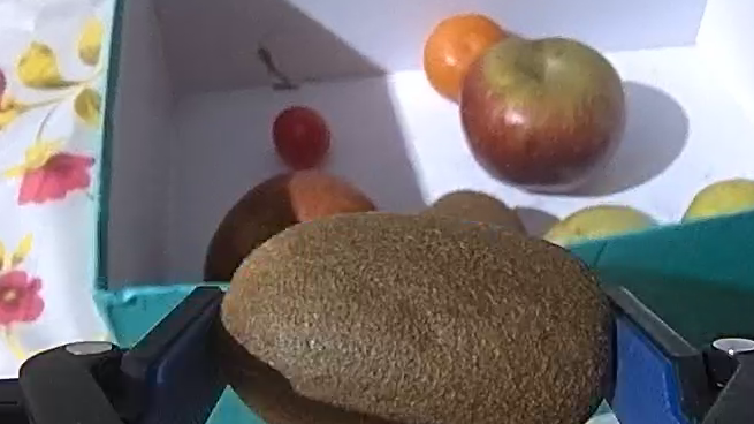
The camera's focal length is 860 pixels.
**Suppose the small red tomato @ (302,135) doesn't move. Would the brown kiwi have to travel farther from the camera or closer to the camera to reach it?**
farther

**With an aperture of 3.5 cm, is the gripper too narrow for the apple? Write 1 for yes and 0 for no.**
1

**Compared to the brown kiwi, does the apple lie to the left or the right in this wrist-camera image?**
right

